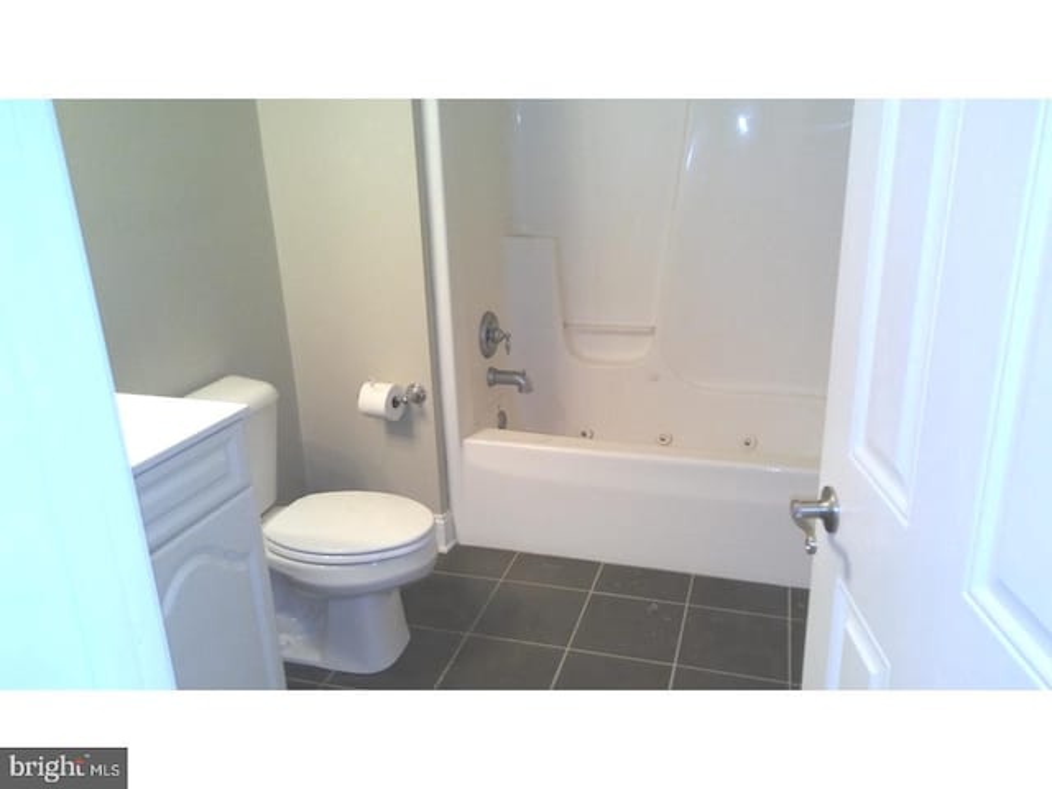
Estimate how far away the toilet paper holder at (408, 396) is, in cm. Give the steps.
Opposite edges: (391, 397), (427, 395)
True size ≈ 11.2 cm
Size in the image = √((427 − 391)² + (397 − 395)²) = 36 px
Focal length ≈ 780 px
Distance from the camera = focal length × true size / size in the image = 780 × 11.2 / 36 = 242.7 cm
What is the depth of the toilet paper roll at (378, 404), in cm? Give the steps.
Opposite edges: (356, 404), (406, 404)
True size ≈ 15.1 cm
Size in the image = 406 − 356 = 50 px
Distance from the camera = focal length × true size / size in the image = 780 × 15.1 / 50 = 235.6 cm
